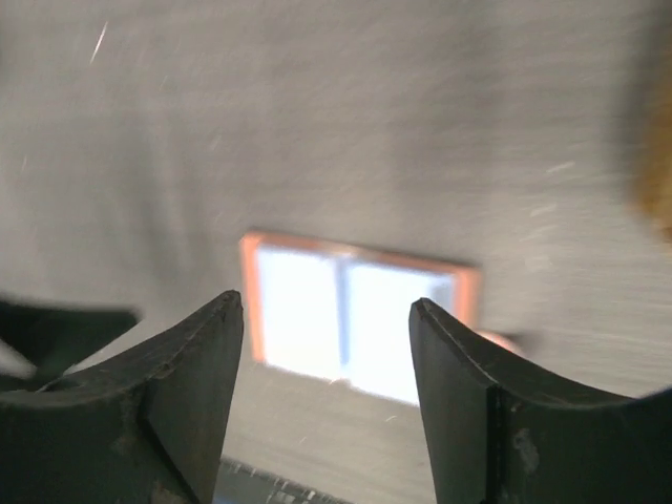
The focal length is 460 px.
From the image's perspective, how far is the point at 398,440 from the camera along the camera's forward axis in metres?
0.33

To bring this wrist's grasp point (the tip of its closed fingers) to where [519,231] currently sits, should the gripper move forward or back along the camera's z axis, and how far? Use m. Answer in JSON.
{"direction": "forward", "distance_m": 0.091}

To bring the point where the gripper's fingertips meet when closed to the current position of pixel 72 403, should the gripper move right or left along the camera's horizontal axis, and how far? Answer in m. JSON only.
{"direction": "left", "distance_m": 0.029}

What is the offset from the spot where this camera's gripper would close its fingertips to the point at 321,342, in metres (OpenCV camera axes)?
(-0.006, 0.046, 0.165)

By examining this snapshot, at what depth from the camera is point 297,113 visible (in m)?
0.27

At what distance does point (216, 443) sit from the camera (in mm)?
118

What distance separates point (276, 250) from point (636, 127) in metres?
0.21

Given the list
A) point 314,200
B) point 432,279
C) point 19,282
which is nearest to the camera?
point 432,279

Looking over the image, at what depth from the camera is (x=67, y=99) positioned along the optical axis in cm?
34.9

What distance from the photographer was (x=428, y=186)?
252 millimetres

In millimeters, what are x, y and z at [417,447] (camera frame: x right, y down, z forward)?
(59, 142, 326)

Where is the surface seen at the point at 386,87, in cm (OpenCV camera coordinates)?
(2.7, -8.8, 24.2)

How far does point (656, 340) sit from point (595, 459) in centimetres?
22.5

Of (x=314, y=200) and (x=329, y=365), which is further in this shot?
(x=329, y=365)

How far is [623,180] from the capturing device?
21.1 centimetres

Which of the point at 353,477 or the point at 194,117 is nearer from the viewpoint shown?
the point at 194,117

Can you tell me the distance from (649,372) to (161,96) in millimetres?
340

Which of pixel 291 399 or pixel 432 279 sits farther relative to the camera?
pixel 291 399

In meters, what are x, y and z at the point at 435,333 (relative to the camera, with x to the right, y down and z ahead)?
(0.025, 0.020, 0.114)

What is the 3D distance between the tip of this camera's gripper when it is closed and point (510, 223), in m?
0.14

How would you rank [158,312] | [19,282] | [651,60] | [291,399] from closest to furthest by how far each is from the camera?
1. [651,60]
2. [291,399]
3. [158,312]
4. [19,282]

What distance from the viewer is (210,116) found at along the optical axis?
0.977 ft

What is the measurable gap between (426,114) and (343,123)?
4.8 cm

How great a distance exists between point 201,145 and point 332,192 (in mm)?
101

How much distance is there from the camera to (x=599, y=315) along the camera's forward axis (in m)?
0.24

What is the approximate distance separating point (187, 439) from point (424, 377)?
0.06 metres

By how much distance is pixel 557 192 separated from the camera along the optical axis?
0.739ft
